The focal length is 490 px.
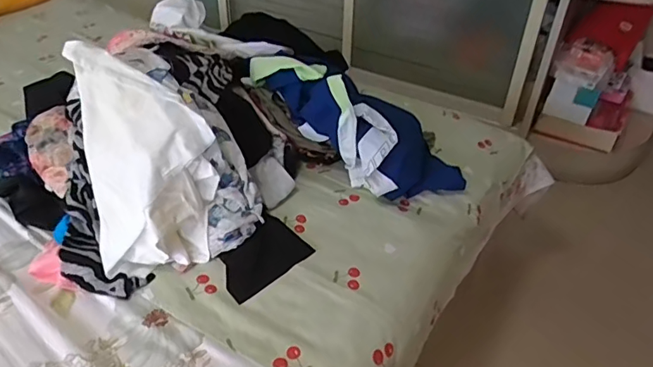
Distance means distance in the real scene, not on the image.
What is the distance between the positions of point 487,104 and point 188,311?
5.171ft

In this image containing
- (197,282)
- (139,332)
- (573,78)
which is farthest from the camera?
(573,78)

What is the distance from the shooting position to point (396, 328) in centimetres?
74.0

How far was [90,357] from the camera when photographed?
0.652 m

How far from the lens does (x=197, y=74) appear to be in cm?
85.9

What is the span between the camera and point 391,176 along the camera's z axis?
0.898m

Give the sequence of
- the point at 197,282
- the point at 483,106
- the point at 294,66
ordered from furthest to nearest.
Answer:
the point at 483,106 > the point at 294,66 > the point at 197,282

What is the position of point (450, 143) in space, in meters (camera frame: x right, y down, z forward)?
(0.306, -0.099, 1.217)

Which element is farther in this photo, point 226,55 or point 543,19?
point 543,19

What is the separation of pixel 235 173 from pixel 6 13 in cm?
138.7

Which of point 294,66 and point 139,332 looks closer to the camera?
point 139,332

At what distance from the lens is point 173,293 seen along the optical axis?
74.8cm

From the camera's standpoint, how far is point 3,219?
86.3 cm

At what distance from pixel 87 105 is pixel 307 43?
0.469 metres

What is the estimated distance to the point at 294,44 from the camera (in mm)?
1058

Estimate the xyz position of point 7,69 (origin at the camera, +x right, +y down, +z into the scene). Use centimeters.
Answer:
(-88.4, -31.4, 136.1)

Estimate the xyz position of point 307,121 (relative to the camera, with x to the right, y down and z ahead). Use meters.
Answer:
(-0.035, -0.116, 0.913)

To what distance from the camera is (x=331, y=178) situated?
3.309 feet

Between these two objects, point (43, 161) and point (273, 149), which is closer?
point (43, 161)

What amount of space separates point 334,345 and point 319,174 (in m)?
0.422

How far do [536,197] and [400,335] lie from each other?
2.704 ft

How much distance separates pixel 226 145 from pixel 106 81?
0.688 ft

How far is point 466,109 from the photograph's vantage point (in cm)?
203.4
